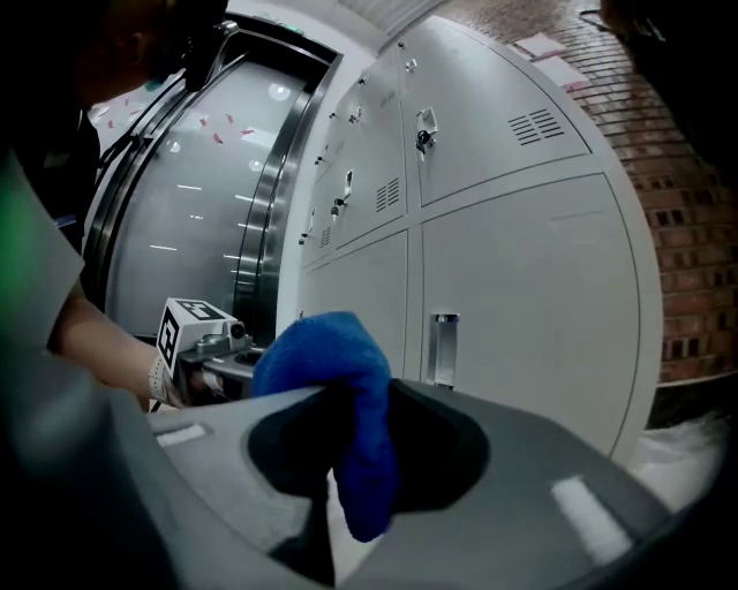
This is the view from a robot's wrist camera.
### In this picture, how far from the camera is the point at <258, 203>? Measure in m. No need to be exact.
About 0.69 meters

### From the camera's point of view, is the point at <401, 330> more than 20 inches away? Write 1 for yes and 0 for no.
0

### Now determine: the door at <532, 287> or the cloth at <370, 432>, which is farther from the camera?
The door

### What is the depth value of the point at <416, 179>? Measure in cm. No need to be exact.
About 28 centimeters

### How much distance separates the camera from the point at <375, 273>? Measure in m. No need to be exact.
About 0.34 meters

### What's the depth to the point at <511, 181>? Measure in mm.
About 161 millimeters

